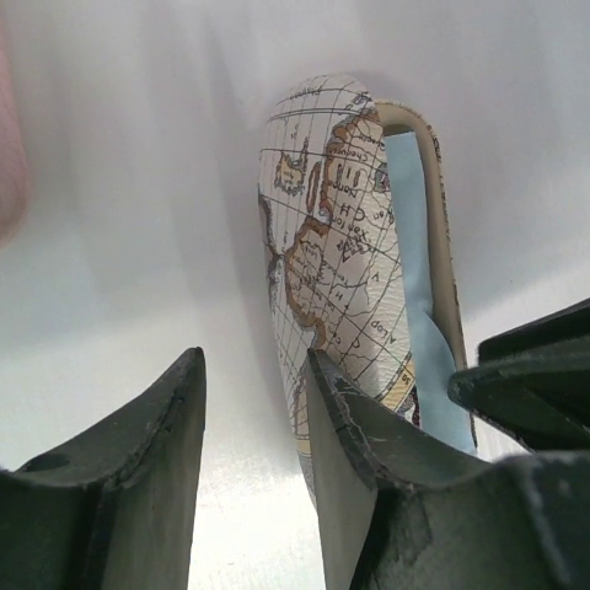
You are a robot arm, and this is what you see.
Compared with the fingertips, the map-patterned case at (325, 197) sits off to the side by 1.8 cm to the right.
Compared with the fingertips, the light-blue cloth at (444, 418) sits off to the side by 6.9 cm to the right.
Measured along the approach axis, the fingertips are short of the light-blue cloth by 0.8 cm.
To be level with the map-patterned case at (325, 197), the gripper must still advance 2.6 cm.
